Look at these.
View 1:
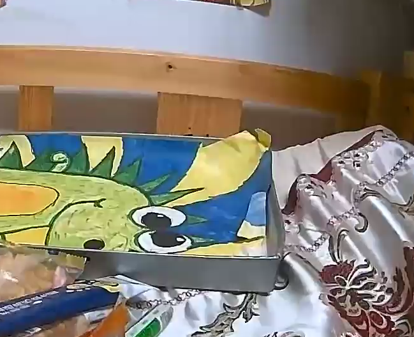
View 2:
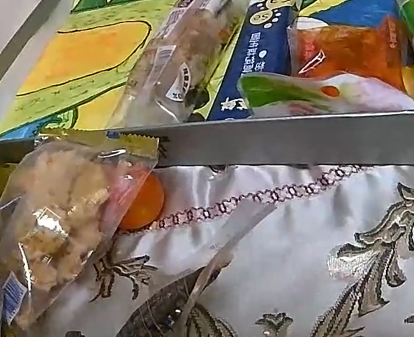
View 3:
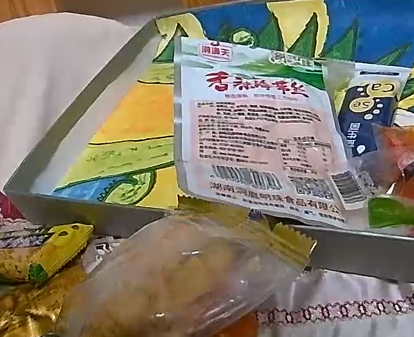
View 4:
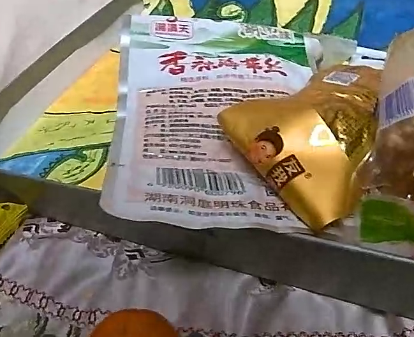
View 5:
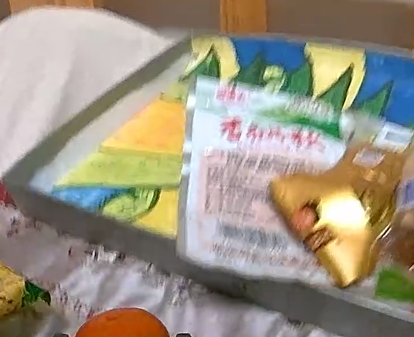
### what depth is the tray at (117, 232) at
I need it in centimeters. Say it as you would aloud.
twenty-five centimetres

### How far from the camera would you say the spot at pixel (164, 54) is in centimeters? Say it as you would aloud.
forty-three centimetres

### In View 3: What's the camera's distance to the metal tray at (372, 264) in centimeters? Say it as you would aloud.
twenty centimetres

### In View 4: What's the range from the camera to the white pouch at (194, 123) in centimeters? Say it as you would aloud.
nineteen centimetres

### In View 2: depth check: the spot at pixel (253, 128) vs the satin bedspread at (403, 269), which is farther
the spot at pixel (253, 128)

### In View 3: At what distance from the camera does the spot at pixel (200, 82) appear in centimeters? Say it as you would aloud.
twenty-seven centimetres

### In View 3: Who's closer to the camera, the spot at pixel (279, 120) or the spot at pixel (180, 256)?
the spot at pixel (180, 256)

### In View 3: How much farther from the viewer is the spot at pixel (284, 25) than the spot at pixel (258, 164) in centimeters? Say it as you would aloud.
sixteen centimetres

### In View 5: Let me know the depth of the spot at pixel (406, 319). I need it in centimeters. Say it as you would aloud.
seventeen centimetres

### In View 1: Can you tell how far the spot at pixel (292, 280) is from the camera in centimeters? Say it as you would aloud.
thirty-seven centimetres

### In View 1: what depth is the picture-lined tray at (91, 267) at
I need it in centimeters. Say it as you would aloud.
thirty-seven centimetres

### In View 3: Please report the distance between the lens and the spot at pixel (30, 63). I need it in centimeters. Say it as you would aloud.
forty-three centimetres

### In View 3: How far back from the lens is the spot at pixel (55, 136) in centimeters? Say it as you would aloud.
thirty-five centimetres

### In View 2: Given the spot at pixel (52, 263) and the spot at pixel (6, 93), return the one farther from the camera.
the spot at pixel (6, 93)

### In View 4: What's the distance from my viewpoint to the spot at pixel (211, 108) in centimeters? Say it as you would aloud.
twenty centimetres

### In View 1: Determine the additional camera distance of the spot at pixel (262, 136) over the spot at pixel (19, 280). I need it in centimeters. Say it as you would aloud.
twenty-six centimetres

